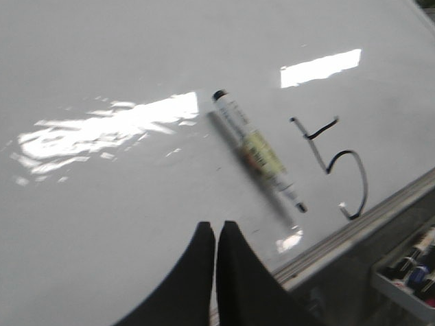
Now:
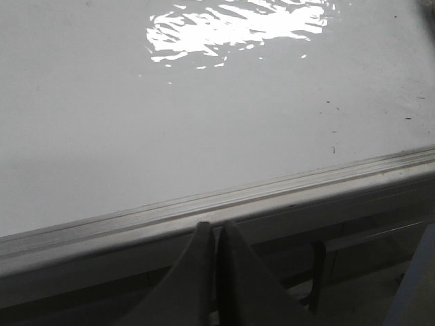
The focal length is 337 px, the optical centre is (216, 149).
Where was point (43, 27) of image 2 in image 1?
out of view
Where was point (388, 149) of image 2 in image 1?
hidden
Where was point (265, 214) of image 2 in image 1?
out of view
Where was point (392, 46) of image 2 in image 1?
[220, 194]
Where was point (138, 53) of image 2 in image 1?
out of view
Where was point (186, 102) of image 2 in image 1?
[25, 313]
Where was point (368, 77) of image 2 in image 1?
hidden
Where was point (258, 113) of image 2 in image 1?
[107, 298]
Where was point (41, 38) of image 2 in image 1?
out of view
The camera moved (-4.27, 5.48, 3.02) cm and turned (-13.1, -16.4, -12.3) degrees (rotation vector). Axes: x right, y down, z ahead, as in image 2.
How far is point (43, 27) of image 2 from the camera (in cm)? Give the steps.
Same point in image 1: out of view, so can't triangulate
Depth by eye ≈ 19.9 cm
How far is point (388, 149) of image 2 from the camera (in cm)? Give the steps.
Same point in image 1: hidden, so can't triangulate
Depth by eye ≈ 22.7 cm
